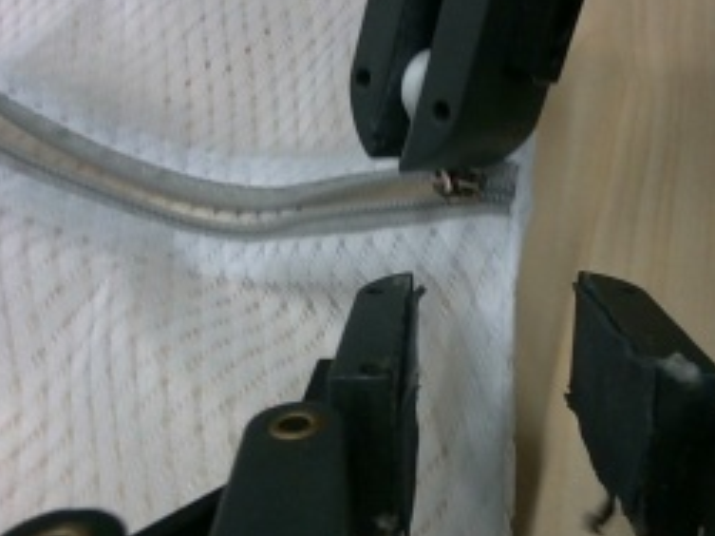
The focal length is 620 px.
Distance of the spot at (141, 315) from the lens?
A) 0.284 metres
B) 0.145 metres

B)

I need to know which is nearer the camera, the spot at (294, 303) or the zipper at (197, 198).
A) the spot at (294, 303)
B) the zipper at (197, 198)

A)

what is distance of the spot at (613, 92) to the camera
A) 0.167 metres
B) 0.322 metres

A)

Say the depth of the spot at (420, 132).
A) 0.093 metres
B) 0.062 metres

A)

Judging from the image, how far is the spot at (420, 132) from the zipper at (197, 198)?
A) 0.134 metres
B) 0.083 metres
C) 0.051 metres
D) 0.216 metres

B)

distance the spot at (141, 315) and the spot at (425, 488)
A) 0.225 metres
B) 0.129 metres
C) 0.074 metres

C)

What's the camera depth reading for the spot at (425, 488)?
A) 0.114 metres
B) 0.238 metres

A)

